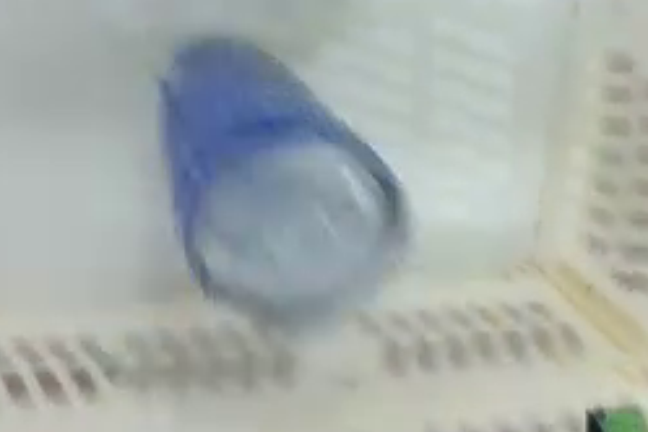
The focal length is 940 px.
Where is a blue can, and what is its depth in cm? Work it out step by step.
Location: (290, 214)
Endpoints: (188, 259), (331, 115)
Size in pixels = √((331 − 188)² + (259 − 115)²) = 203 px
Physical size ≈ 4.7 cm
Distance from the camera = focal length × physical size / size in pixels = 940 × 4.7 / 203 = 21.8 cm
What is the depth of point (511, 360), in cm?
32.1
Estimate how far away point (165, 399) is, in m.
0.291
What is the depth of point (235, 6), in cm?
31.7
